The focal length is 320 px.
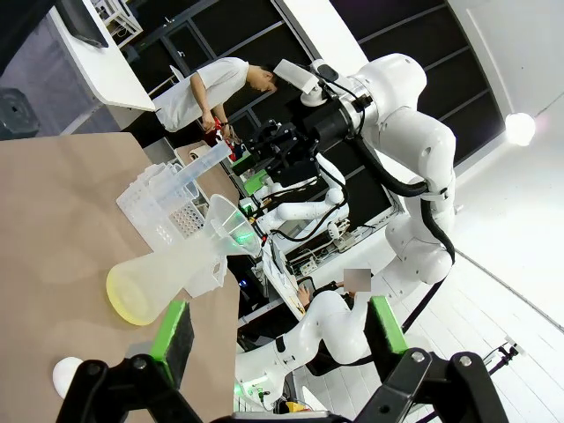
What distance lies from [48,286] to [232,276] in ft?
2.316

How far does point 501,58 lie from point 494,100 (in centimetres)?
85.4

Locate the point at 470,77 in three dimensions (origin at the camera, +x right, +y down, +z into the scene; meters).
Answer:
(3.218, -2.344, 4.337)

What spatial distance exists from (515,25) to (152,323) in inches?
212.30

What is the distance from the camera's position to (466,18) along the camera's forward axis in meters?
3.920

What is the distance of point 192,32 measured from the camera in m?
3.907

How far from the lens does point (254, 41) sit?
4030 millimetres

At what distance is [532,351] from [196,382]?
2554mm

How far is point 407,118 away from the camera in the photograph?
0.455m

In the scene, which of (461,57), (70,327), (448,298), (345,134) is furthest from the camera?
(461,57)

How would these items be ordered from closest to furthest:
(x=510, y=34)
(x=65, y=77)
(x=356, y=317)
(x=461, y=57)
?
(x=356, y=317), (x=65, y=77), (x=510, y=34), (x=461, y=57)

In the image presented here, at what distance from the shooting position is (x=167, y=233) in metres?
0.606

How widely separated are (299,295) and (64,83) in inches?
112.15

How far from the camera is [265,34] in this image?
3.994m

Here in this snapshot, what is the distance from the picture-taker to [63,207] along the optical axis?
413 mm

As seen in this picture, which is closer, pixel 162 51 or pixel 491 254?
pixel 491 254

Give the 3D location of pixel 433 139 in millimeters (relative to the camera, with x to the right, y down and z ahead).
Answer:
(230, -116, 428)

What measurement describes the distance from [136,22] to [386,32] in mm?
3627

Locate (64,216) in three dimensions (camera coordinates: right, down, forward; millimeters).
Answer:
(-323, -1, 406)

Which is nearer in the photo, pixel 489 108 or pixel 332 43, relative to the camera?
pixel 332 43

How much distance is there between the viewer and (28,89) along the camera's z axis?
171.5 centimetres

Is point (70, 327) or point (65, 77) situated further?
point (65, 77)

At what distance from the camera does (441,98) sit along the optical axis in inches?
172.78
